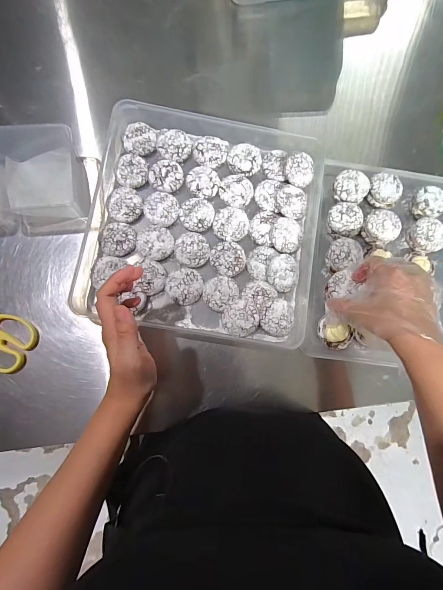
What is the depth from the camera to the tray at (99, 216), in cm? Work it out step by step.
Opposite edges: (91, 206), (314, 251)
Actual span parallel to the image plane: about 31.5 cm
Apparent span = sqrt((314 - 91)^2 + (251 - 206)^2) = 227 px
Focal length: about 300 px
Distance = focal length * actual span / apparent span = 300 * 31.5 / 227 = 41.6 cm
